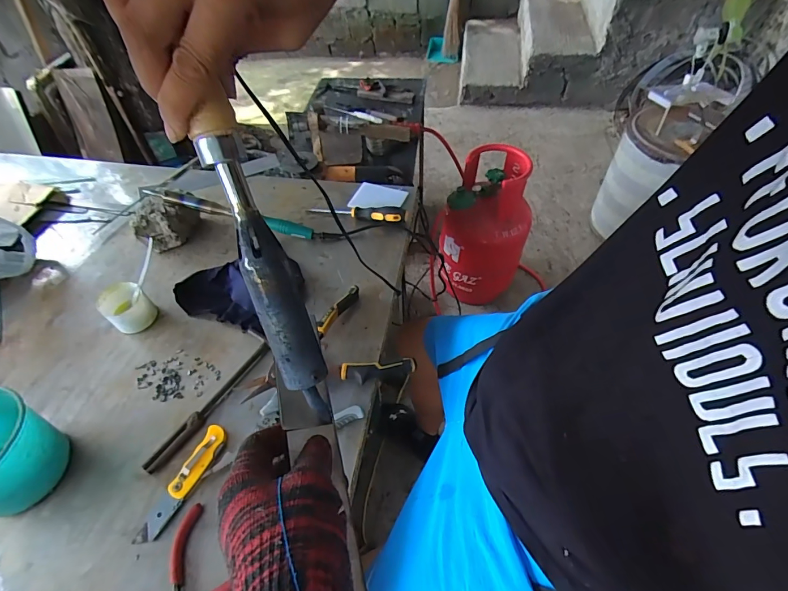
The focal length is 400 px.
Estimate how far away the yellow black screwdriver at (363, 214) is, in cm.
77.5
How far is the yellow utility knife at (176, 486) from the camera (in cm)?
49.5
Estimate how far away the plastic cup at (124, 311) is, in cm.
64.4
